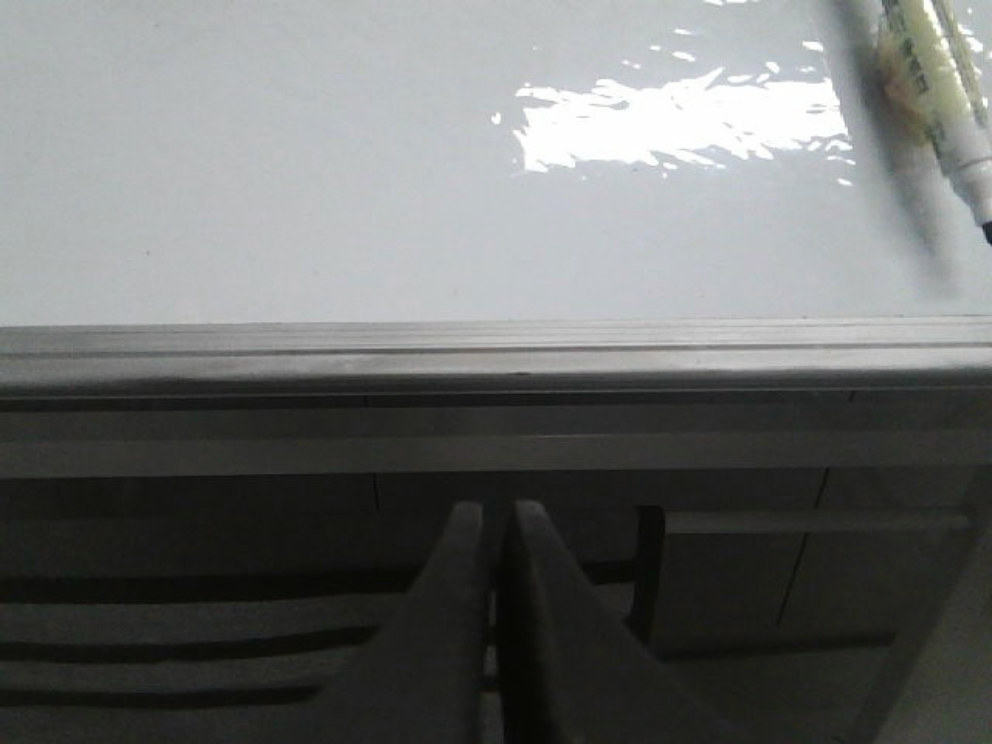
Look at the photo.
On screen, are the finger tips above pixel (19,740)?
Yes
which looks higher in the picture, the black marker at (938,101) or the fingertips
The black marker at (938,101)
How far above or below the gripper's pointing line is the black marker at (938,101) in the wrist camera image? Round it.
6cm up
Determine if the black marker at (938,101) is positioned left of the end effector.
No
